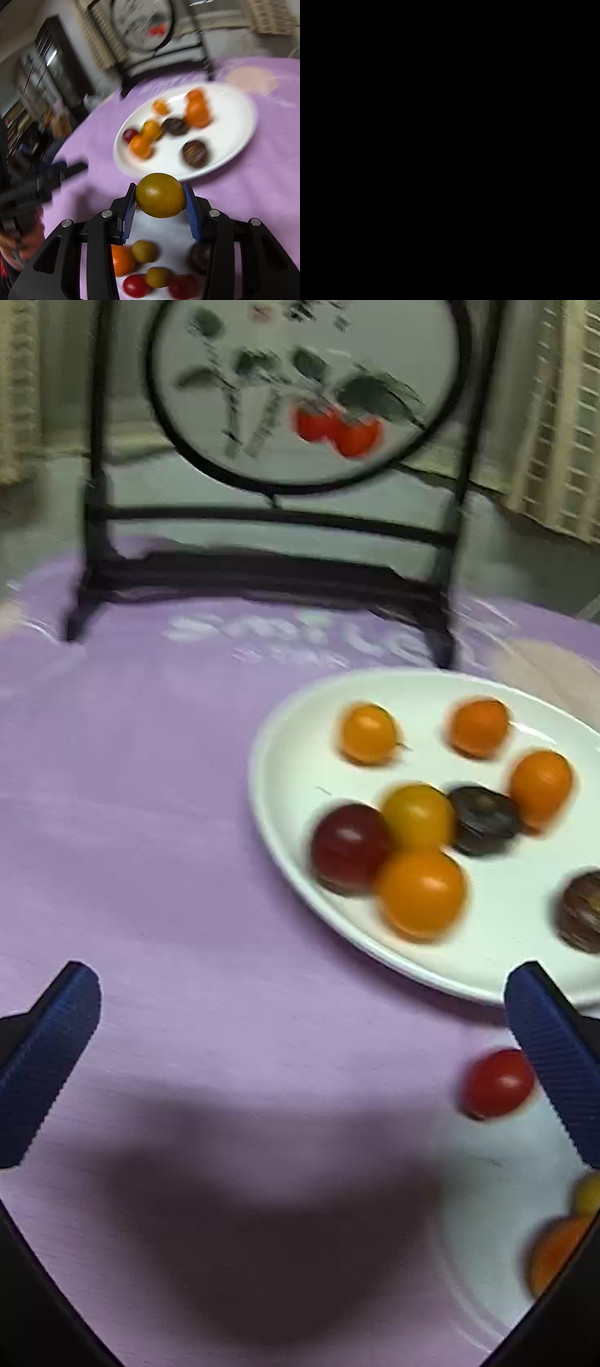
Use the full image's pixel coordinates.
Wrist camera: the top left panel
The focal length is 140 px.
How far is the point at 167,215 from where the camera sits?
100 millimetres

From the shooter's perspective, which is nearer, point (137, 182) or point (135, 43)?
point (137, 182)

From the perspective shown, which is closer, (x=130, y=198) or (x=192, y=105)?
(x=130, y=198)

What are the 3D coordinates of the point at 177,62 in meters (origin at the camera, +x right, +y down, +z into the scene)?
(0.090, -0.304, 0.415)

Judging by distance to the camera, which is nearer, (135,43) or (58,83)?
(135,43)

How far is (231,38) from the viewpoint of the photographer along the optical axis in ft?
2.01

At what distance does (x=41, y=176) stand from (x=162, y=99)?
0.30 metres

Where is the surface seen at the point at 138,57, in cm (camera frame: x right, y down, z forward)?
(-11.9, -80.0, 104.9)

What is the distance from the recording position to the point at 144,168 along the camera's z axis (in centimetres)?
22.3

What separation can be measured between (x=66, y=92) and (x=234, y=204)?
1.93 meters

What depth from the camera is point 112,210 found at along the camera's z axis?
0.08 metres

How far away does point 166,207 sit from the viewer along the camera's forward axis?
9.8 centimetres

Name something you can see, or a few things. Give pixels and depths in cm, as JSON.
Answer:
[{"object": "yellow-green round fruit", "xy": [160, 195], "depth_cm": 10.0}, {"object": "large white plate", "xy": [232, 129], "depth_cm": 19.4}, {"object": "white mat", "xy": [163, 233], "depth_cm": 15.0}]

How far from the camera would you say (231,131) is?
19.3cm

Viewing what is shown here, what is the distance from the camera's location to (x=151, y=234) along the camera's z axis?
0.15 meters

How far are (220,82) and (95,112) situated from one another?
1.507ft

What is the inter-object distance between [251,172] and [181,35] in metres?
1.07

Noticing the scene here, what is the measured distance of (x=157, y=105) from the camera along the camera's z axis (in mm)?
297
